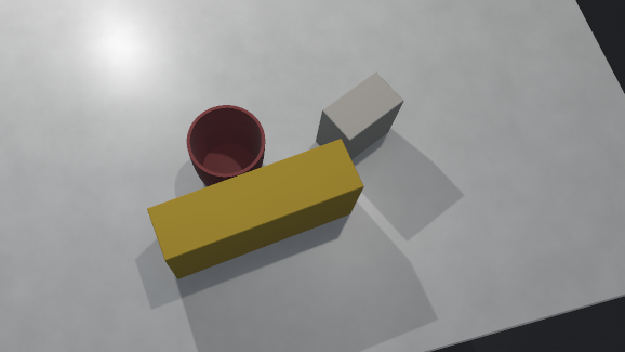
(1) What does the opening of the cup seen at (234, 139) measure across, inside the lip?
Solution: 0.080 m
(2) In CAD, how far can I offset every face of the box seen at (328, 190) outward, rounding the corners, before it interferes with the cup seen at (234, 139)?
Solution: 0.006 m
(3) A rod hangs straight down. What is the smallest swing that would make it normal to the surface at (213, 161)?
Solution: 0 deg
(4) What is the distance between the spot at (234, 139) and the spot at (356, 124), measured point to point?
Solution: 0.156 m
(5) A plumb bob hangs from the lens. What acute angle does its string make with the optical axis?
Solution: 23 deg
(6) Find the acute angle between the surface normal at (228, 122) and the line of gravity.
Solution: 86 deg
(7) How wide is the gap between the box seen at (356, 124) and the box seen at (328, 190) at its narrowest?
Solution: 0.012 m
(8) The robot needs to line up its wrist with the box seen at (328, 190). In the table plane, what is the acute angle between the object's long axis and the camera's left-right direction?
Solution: 23 deg
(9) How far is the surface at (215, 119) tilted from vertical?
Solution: 2 deg
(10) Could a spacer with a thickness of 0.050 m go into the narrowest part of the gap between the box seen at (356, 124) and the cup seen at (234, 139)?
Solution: yes
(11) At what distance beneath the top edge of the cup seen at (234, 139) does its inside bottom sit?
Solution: 0.079 m
